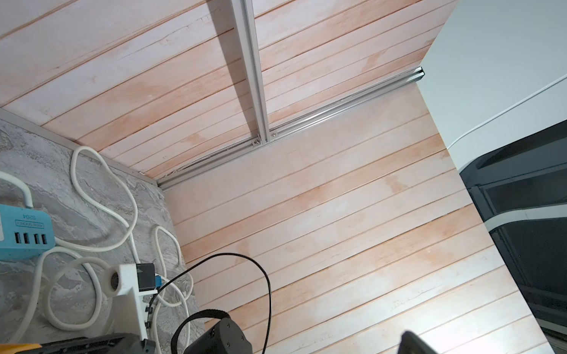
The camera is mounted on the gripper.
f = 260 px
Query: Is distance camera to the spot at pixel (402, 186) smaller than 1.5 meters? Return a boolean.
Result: true
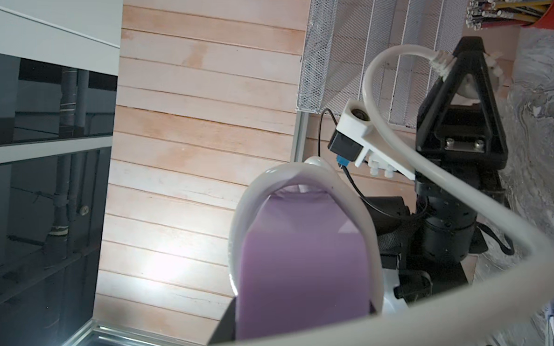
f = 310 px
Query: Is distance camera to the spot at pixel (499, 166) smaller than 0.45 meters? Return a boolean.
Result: true
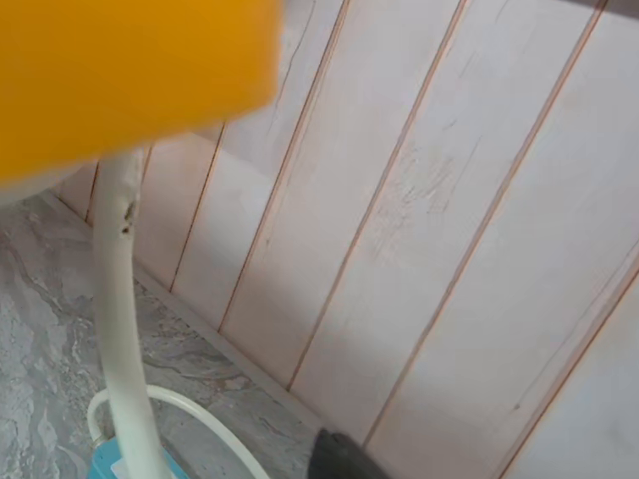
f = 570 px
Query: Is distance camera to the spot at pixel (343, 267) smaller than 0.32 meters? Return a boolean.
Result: false
